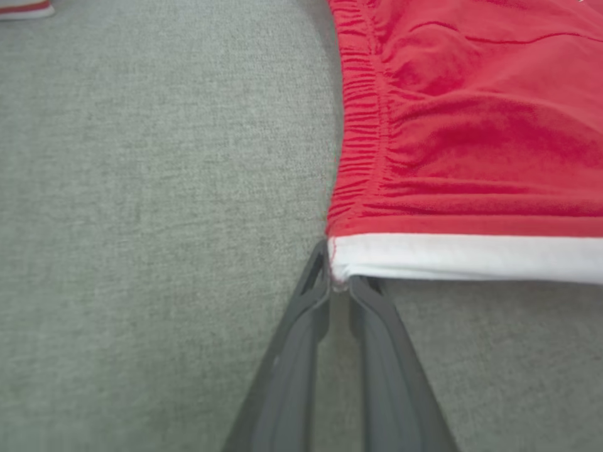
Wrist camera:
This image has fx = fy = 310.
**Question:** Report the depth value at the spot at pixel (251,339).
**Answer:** around 9.1cm

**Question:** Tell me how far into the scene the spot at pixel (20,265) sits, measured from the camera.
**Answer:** around 9.6cm

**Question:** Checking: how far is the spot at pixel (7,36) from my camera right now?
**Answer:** around 14.8cm

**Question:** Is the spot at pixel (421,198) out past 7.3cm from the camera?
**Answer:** yes

